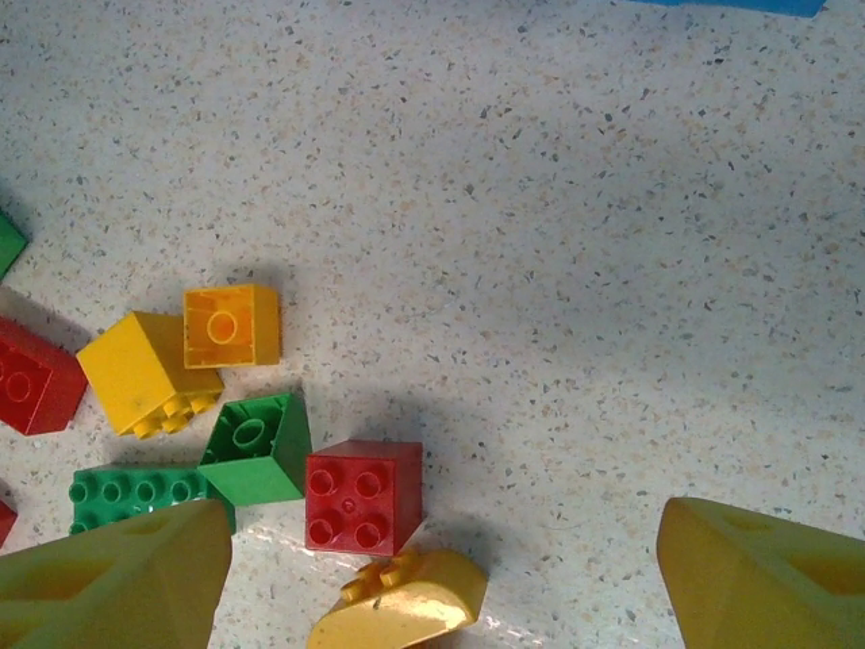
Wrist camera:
Input: If I want a cropped picture showing the curved yellow brick at (410, 601) without the yellow block at (142, 384), should I cut from the left or right side?
Output: Left
Input: Wiping the photo from its left edge toward its right edge, which gets reached sooner, the green block at (257, 452) or the curved yellow brick at (410, 601)?
Output: The green block
Input: If you numbered the green block at (257, 452) and the green brick at (14, 242) from right to left, which would get number 1: the green brick at (14, 242) or the green block at (257, 452)?
Output: The green block
Input: Sweeping sideways from the photo's centre, which direction gets you to the green brick at (14, 242) before you hit the edge, left or right?
Output: Left
